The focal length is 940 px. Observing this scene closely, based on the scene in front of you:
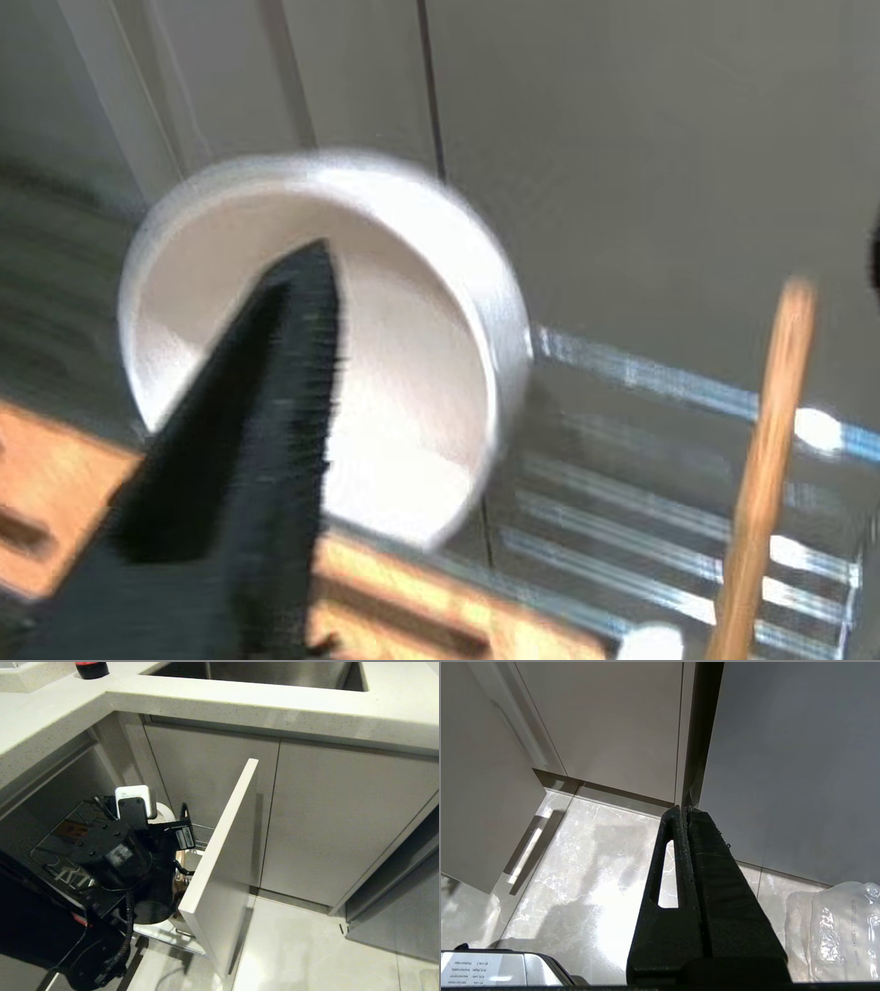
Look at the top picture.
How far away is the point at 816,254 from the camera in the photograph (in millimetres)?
345

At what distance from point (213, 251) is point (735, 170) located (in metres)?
0.19

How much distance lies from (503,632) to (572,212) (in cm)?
19.7

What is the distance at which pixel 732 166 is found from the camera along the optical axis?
33.8 cm

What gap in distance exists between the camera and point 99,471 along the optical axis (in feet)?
1.05

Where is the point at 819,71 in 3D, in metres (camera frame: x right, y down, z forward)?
(0.125, -0.085, 0.294)

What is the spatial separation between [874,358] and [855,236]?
0.07 meters

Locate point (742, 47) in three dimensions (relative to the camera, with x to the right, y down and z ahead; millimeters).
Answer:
(102, -95, 303)

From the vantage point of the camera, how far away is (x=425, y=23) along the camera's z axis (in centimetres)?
36.9

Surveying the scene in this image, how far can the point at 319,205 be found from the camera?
291mm

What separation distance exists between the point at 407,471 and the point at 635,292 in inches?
5.66

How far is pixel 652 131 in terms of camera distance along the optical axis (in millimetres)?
347

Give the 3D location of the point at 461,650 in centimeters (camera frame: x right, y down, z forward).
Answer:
(0.7, 8.6, 25.6)

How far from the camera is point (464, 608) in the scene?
26.4cm

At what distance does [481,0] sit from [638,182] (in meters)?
0.09

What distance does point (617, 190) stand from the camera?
1.232 ft

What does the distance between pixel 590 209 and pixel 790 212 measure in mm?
86

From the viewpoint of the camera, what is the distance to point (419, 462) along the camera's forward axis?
32.8 centimetres
